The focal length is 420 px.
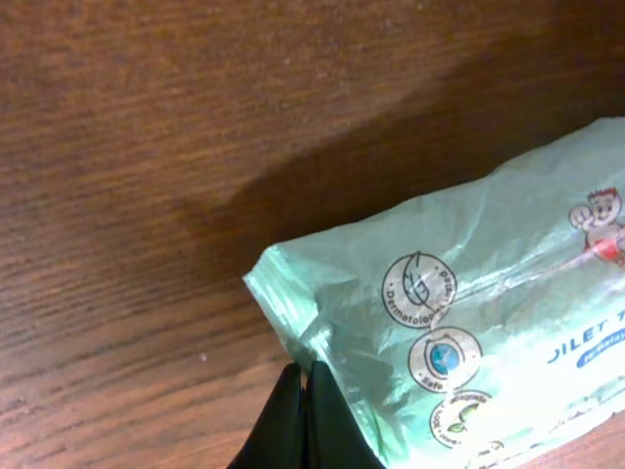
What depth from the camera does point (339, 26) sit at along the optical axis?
0.086 m

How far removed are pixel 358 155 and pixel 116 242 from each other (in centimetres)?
5.5

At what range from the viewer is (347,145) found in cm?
9.4

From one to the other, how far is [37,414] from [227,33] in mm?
92

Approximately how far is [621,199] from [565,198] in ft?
0.042

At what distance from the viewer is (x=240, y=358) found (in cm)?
10.5

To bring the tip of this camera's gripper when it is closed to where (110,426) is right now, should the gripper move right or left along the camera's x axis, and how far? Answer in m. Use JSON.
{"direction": "left", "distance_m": 0.047}

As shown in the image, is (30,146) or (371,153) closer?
(30,146)

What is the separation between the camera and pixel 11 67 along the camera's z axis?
72mm

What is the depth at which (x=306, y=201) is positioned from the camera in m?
0.096

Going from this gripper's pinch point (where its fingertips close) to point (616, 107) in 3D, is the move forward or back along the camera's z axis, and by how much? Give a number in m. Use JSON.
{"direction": "forward", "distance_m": 0.018}

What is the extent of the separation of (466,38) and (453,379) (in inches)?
2.97

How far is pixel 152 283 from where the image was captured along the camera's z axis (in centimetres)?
9.2

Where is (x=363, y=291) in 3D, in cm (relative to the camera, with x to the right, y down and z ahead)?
(1.1, 1.2, 8.9)

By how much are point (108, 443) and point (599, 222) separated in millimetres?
124

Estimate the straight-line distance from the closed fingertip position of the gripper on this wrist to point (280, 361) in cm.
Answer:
1.5

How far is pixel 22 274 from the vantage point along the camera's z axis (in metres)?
0.083

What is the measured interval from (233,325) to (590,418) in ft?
0.303

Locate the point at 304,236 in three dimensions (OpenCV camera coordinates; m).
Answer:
(-0.002, 0.000, 0.099)

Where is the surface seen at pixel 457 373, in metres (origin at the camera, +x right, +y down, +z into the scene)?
(0.031, 0.030, 0.091)

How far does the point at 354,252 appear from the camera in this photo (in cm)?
8.9

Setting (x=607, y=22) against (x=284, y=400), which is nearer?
(x=284, y=400)

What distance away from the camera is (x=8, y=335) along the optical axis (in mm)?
87

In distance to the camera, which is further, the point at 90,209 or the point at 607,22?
the point at 607,22

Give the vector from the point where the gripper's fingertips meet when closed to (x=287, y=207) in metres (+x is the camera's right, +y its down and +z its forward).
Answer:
(-0.004, -0.040, 0.000)
